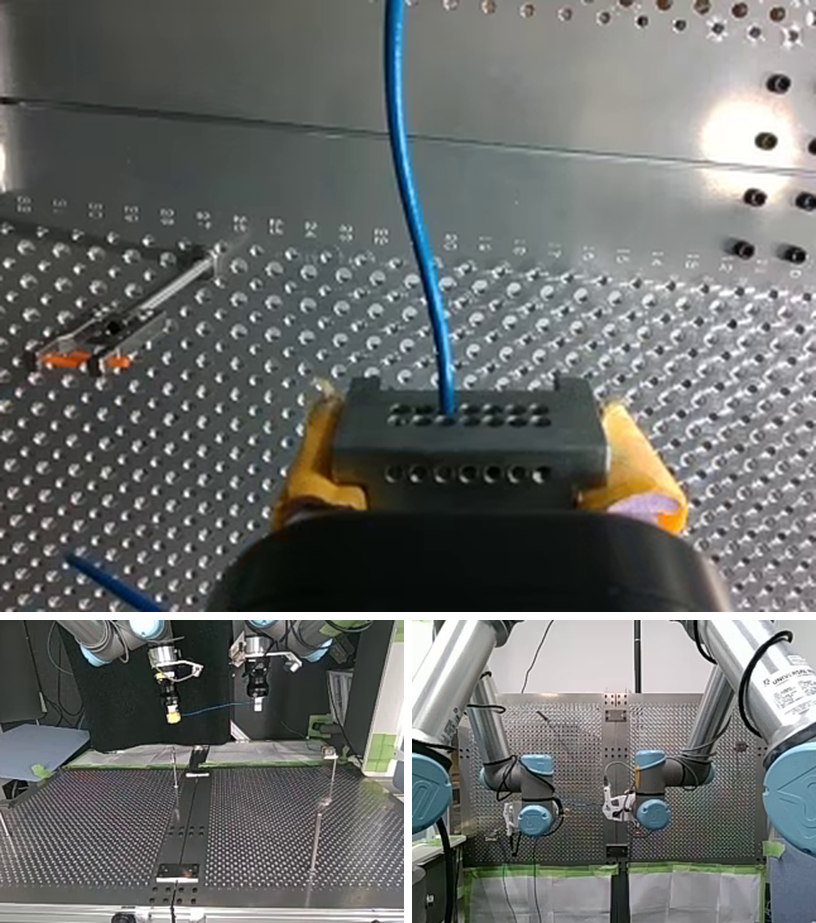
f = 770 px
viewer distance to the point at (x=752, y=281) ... 43.6 cm.
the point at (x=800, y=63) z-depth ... 40.1 cm.
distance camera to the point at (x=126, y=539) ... 50.6 cm.
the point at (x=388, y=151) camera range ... 42.7 cm.
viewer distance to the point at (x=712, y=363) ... 45.1 cm.
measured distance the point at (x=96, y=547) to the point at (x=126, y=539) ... 2.1 cm.
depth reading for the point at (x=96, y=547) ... 50.9 cm.
